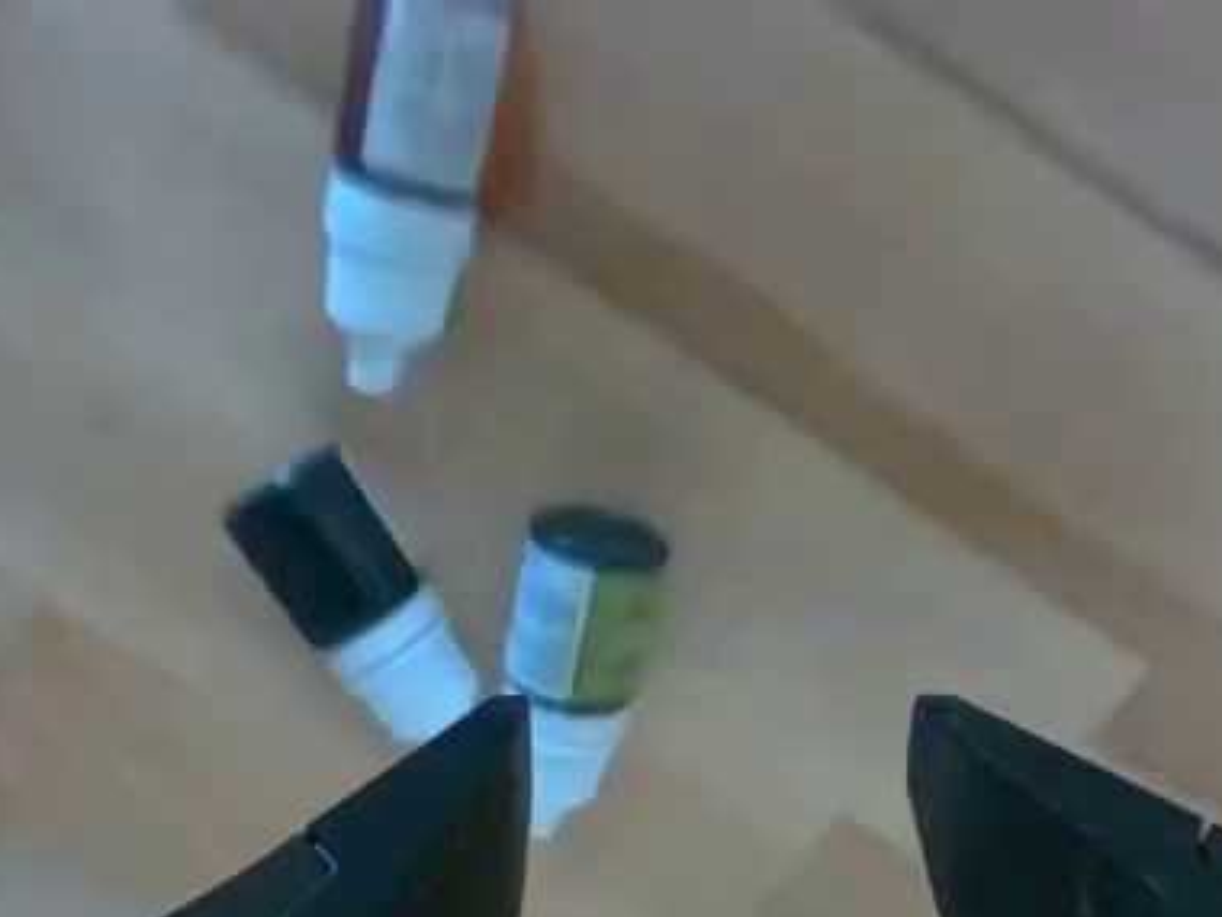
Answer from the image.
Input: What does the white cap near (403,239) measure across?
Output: 1.5 cm
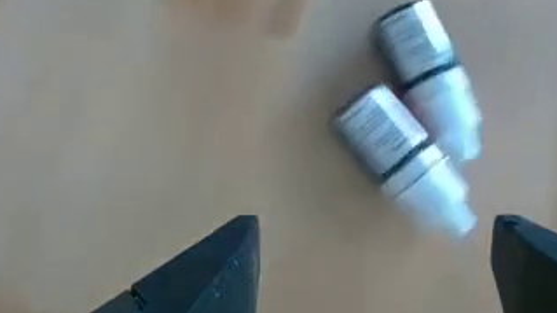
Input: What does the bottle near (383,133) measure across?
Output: 1.9 cm
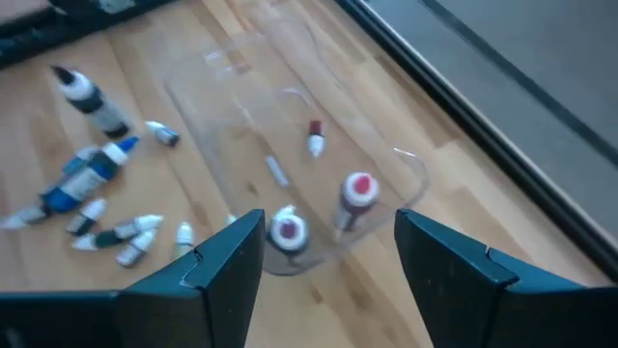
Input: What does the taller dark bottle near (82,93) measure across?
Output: 3.2 cm
